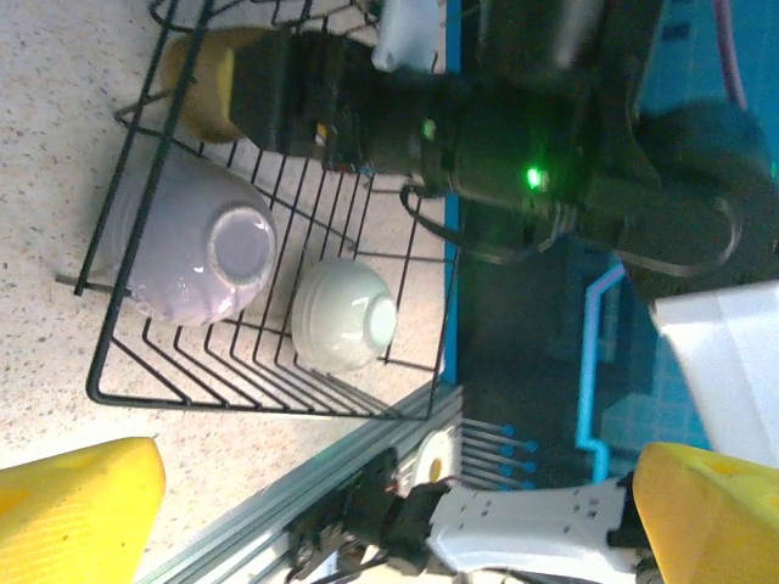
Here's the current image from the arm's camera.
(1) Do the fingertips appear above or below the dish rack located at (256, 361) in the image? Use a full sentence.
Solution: The fingertips appear below the dish rack located at (256, 361) in the image.
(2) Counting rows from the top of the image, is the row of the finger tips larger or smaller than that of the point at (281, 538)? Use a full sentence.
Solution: The row number is smaller for the finger tips.
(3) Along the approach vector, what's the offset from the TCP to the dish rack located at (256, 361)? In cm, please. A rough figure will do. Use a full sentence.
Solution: The fingertips would draw level with the dish rack located at (256, 361) after a forward move of 28 centimetres.
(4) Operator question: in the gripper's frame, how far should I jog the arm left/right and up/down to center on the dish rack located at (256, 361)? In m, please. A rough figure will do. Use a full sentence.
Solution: The in-plane displacement from the gripper axis to the dish rack located at (256, 361) amounts to 0.13 metres to the left and 0.17 metres down.
